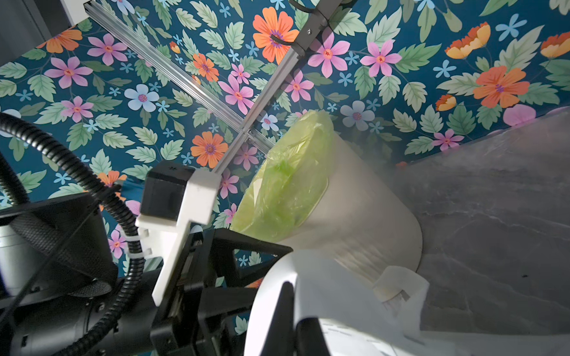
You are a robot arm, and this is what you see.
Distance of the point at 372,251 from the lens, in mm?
About 357 millimeters.
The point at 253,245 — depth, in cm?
About 21.6 centimeters.
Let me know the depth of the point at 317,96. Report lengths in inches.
About 22.0 inches.
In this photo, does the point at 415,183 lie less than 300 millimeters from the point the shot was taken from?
No.
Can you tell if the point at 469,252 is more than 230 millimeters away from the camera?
Yes.
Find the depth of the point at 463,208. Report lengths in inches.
About 15.5 inches.
